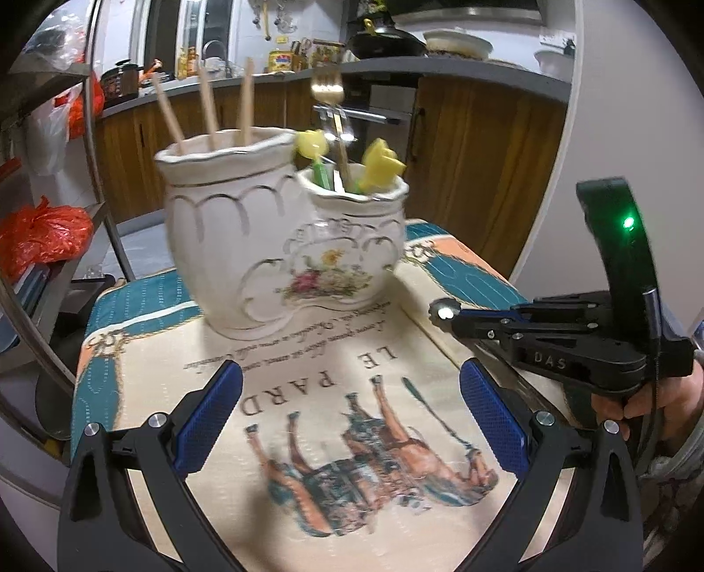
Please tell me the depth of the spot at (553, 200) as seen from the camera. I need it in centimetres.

Somewhere near 28 cm.

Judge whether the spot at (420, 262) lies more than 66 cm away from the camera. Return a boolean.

False

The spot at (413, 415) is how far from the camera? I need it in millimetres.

Looks like 151 mm.

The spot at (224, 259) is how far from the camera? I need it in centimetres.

Estimated at 13 cm.

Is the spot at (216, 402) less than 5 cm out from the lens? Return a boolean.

False

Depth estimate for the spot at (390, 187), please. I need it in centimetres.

15 cm, roughly.

